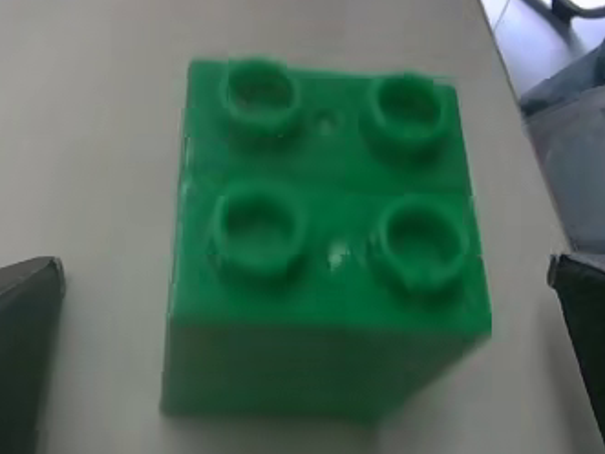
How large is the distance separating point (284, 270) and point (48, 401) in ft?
0.143

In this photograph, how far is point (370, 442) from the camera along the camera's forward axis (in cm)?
9.9

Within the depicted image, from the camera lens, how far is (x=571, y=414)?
0.107m

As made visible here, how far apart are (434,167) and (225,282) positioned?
0.098ft

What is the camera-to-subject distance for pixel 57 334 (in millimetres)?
98

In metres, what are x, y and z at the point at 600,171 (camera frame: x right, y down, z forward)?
(0.124, -0.023, 0.315)

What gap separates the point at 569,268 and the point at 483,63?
0.064m

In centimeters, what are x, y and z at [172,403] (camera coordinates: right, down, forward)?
(-1.7, 2.2, 9.0)

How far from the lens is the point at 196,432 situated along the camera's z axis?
95 millimetres

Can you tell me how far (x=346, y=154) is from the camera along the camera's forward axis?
84 mm

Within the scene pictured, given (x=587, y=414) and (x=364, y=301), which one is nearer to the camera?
(x=364, y=301)

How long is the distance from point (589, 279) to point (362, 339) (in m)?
0.037

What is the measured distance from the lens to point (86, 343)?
0.099 m

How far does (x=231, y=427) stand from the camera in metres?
0.096

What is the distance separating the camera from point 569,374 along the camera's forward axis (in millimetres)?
110

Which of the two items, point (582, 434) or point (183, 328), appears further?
point (582, 434)

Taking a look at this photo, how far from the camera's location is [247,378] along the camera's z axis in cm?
8.1

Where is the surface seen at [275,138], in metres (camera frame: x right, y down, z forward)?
(-0.003, -0.010, 0.083)

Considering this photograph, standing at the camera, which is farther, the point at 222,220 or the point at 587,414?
the point at 587,414

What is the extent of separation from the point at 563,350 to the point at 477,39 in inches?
2.86
